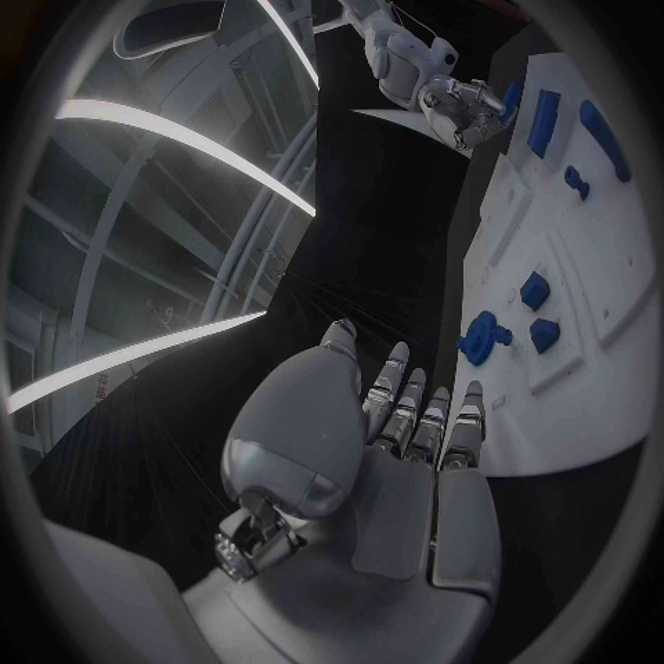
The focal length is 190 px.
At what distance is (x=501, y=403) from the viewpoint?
0.320ft
